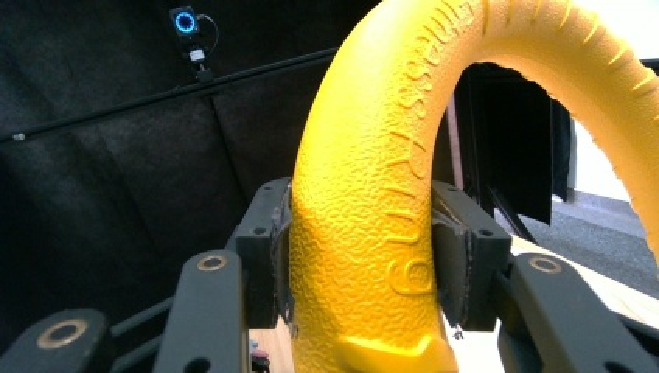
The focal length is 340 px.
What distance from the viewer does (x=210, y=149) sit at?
1.28 metres

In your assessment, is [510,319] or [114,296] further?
[114,296]

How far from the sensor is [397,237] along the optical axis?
7.7 centimetres

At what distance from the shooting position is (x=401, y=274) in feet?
0.25

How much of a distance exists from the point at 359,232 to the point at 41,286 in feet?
5.08

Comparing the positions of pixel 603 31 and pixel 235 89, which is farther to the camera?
pixel 235 89

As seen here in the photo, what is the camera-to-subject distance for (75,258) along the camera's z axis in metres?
1.19

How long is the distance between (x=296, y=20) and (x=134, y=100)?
633mm

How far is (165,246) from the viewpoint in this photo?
127.7 centimetres

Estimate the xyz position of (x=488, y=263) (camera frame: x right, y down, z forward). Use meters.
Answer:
(0.035, 0.017, 0.073)

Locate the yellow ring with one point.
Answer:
[373,193]

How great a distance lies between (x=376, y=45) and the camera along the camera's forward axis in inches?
3.45

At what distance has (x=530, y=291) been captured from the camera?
62 millimetres

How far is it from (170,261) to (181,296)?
1395 millimetres

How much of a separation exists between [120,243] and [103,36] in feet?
2.28

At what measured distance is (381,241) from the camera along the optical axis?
7.7 centimetres

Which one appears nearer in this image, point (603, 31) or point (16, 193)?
point (603, 31)

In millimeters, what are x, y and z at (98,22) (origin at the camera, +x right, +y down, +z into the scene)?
(-703, -500, 1024)
